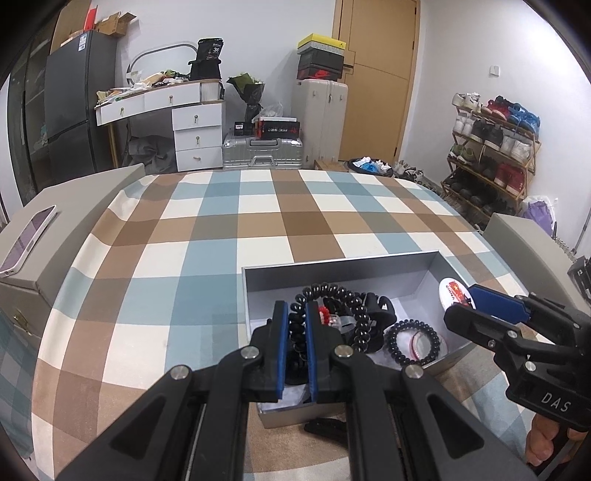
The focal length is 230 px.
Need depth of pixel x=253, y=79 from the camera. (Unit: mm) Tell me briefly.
Maybe 1254 millimetres.
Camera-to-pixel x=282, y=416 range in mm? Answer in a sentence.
I'd estimate 93 millimetres.
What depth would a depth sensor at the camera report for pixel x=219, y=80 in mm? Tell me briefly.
Somewhere near 1122 millimetres.
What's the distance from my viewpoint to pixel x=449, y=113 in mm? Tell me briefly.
Close to 1387 millimetres.
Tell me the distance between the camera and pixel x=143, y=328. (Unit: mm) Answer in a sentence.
Pixel x=143, y=328 sits about 167 millimetres away.
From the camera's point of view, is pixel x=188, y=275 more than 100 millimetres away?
Yes
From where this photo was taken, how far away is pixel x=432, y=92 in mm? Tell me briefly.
Maybe 1474 millimetres.
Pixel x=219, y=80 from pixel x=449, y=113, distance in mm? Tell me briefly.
Just about 1887 millimetres.
